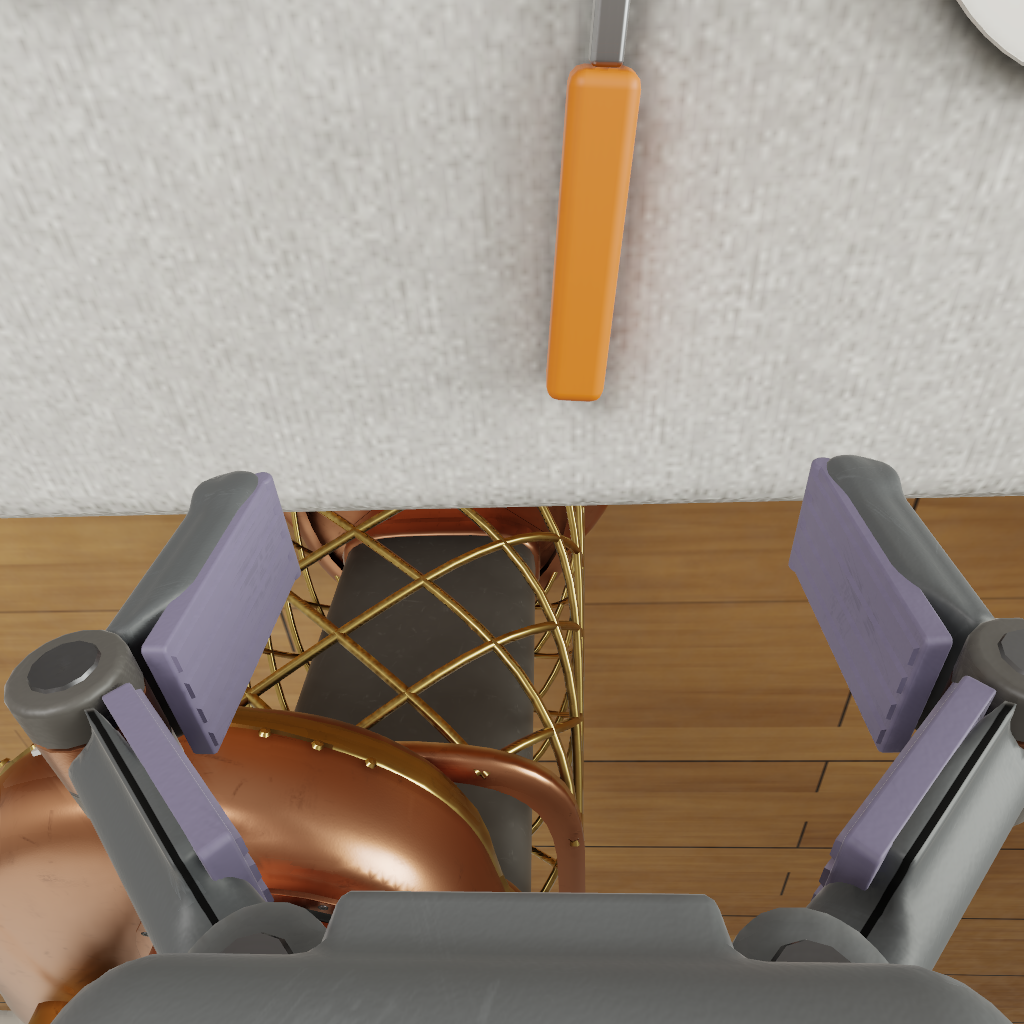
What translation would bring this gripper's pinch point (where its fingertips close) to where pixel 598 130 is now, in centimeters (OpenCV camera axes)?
(2.1, -11.7, 8.3)

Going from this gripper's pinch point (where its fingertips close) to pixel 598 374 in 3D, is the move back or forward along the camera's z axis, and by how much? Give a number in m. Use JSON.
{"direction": "forward", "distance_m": 0.131}

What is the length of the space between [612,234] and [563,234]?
0.64 inches

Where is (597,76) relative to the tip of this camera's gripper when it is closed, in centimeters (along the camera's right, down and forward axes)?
(2.0, -12.9, 7.5)

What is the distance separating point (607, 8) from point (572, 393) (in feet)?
0.392

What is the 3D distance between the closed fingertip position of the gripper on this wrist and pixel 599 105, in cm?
14.7

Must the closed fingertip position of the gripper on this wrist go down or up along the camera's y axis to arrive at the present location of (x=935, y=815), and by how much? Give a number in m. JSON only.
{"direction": "down", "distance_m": 0.030}

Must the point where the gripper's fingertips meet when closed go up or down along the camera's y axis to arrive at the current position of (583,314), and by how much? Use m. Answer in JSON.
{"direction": "up", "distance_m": 0.070}

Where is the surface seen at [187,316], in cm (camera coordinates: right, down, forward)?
(-12.8, -7.7, 28.2)

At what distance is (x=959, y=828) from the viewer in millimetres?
77

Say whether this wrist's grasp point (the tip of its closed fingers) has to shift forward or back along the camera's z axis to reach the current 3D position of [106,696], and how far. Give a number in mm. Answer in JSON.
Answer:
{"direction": "back", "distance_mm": 46}

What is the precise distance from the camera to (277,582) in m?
0.134

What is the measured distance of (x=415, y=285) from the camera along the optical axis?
0.272m

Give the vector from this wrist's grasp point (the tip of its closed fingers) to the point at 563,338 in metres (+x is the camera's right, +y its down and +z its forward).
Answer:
(0.014, -0.063, 0.123)

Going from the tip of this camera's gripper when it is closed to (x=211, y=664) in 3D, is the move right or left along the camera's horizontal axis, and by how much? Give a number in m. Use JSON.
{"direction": "left", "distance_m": 0.050}

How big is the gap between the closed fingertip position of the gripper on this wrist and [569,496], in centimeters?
19.5

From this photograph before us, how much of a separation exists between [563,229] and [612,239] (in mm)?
17

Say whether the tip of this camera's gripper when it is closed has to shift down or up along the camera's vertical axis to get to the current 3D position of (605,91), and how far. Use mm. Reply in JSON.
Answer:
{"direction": "up", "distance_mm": 125}

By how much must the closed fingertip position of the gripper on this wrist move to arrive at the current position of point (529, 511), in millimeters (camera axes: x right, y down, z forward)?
(21, -1, 916)

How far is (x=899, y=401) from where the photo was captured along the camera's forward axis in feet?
0.962
